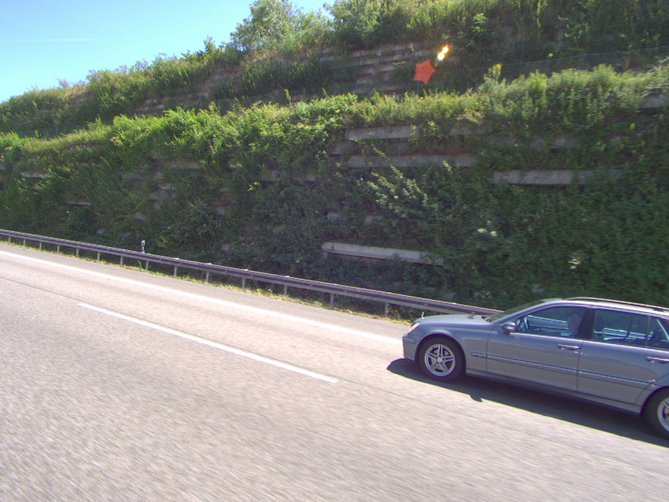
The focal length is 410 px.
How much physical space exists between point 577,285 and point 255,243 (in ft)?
41.2

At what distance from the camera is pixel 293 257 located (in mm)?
18322

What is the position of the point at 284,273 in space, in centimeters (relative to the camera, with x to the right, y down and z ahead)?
(-217, 93, 1770)

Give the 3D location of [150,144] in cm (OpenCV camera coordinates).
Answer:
(-1123, -626, 2492)

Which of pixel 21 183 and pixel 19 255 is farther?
pixel 21 183

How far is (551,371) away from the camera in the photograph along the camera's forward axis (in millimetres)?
5343

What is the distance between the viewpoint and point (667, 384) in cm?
481

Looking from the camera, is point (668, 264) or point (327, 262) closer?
point (668, 264)

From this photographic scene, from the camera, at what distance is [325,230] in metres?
17.5

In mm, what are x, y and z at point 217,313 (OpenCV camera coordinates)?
(-2732, 1412, 9453)

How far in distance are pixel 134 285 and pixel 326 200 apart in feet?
28.1

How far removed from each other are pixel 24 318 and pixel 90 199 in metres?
23.3

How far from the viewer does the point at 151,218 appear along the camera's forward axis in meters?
23.1

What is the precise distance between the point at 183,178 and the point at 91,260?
641 centimetres

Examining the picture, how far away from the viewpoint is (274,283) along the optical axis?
14.9 meters

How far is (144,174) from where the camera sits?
24560 millimetres

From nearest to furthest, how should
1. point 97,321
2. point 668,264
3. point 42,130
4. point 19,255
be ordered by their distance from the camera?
point 97,321 → point 668,264 → point 19,255 → point 42,130

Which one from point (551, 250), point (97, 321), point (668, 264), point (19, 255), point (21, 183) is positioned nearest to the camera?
point (97, 321)

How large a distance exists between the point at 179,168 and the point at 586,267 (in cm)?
1991

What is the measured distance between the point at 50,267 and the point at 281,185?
9958 mm

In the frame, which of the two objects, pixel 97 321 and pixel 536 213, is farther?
pixel 536 213

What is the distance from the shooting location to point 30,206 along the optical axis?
3003 cm

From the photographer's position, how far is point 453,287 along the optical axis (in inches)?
590
